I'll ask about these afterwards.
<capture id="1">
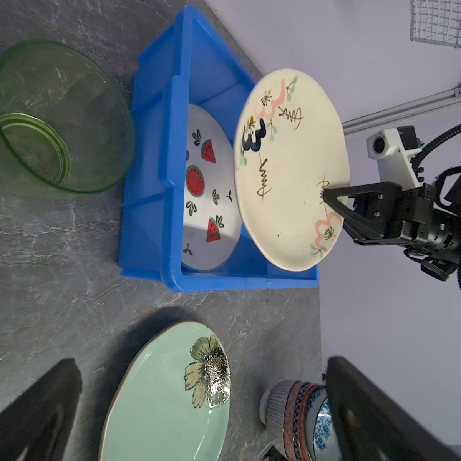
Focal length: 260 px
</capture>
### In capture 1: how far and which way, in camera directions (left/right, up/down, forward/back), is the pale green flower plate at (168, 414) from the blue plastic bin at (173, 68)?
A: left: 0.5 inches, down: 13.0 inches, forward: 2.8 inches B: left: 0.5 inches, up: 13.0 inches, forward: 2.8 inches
A

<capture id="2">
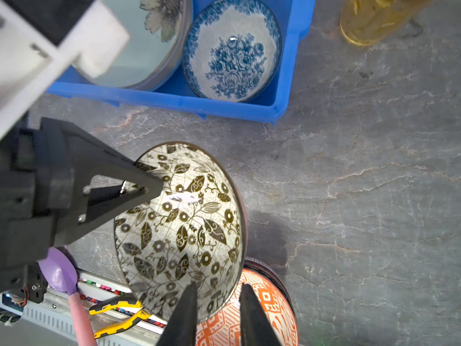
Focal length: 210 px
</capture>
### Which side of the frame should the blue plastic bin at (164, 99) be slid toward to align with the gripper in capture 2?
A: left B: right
B

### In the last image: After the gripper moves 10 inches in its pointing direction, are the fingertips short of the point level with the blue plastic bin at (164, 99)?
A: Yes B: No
B

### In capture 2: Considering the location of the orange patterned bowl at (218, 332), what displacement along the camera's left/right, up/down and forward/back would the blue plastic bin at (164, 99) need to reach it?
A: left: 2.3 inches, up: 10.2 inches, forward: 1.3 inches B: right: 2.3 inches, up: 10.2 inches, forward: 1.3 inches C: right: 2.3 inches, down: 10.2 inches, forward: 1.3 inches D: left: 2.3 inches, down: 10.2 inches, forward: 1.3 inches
C

